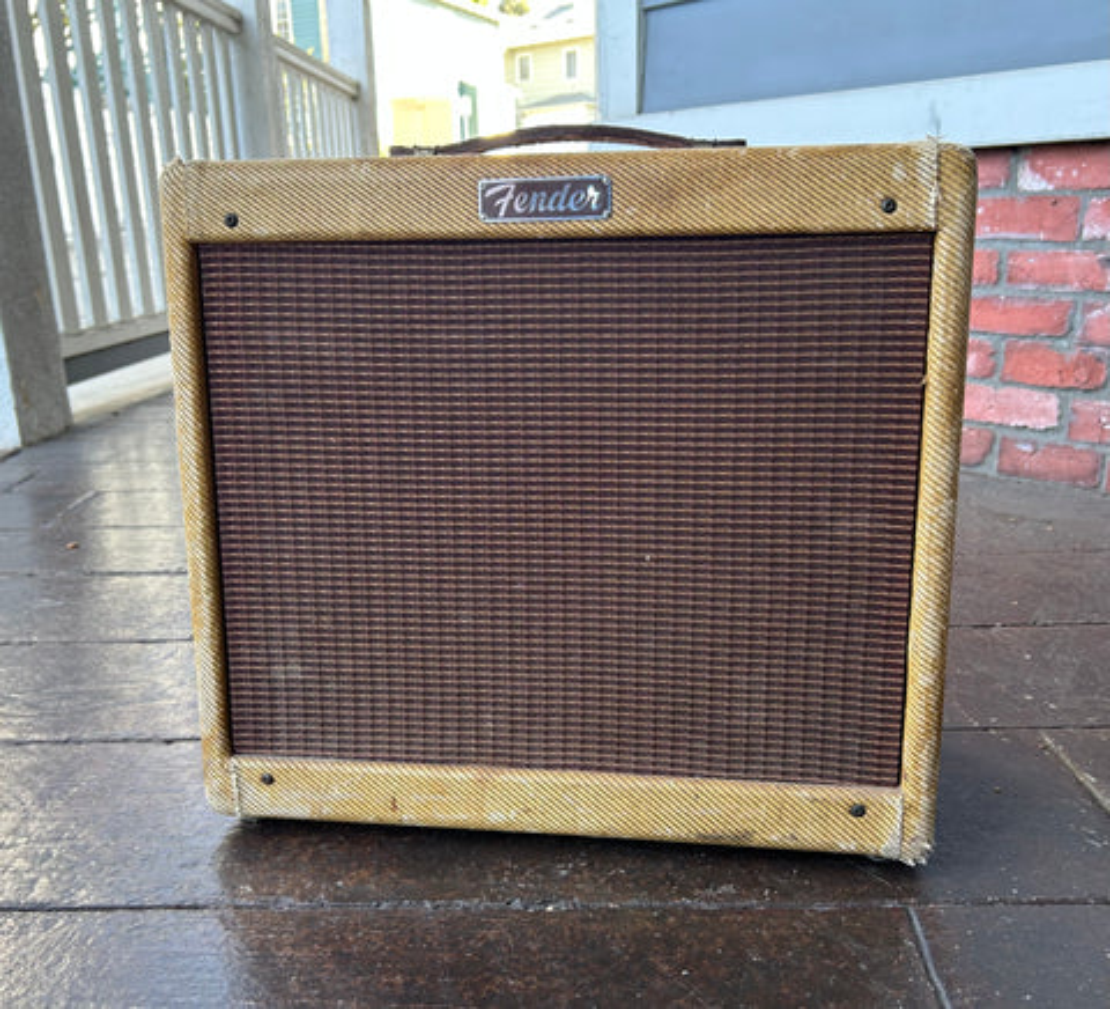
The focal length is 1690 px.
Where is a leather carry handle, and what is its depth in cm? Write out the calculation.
Location: (565, 137)
Opposite edges: (389, 151), (745, 142)
Span in pixels = sqrt((745 - 389)^2 + (151 - 142)^2) = 356 px
Actual span: about 21.5 cm
Distance = focal length * actual span / span in pixels = 1690 * 21.5 / 356 = 102.1 cm
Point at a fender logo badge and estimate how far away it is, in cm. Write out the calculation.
Location: (544, 200)
Opposite edges: (479, 200), (611, 197)
Span in pixels = sqrt((611 - 479)^2 + (200 - 197)^2) = 132 px
Actual span: about 7.6 cm
Distance = focal length * actual span / span in pixels = 1690 * 7.6 / 132 = 97.3 cm
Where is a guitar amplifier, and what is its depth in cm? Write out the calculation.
Location: (579, 484)
Opposite edges: (183, 457), (953, 512)
Span in pixels = sqrt((953 - 183)^2 + (512 - 457)^2) = 772 px
Actual span: about 46.0 cm
Distance = focal length * actual span / span in pixels = 1690 * 46.0 / 772 = 100.7 cm
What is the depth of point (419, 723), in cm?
105.7
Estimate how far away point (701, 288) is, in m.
0.973
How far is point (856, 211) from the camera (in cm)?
94.8
